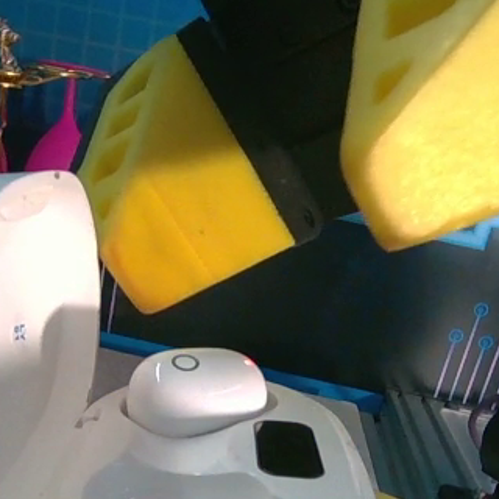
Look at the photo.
1. Supposing the image were spun a quarter turn four times, would the lid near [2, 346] lie to the left or right of the earbud near [195, 390]?
Left.
2. When the wrist drifts left in the image from above the lid, is it going away from or toward the earbud near [195, 390]?
Away from.
